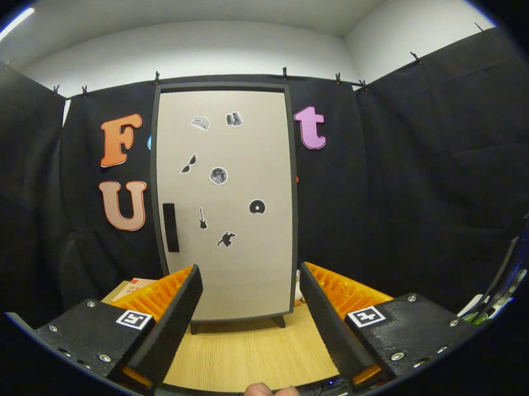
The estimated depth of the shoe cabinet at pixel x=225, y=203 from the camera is 43.4 centimeters.
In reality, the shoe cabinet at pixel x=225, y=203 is 30.1 centimeters wide.
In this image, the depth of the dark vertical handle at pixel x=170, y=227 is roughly 41.7 centimeters.
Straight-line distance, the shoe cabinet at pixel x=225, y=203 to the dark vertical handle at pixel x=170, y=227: 13.3 centimeters.
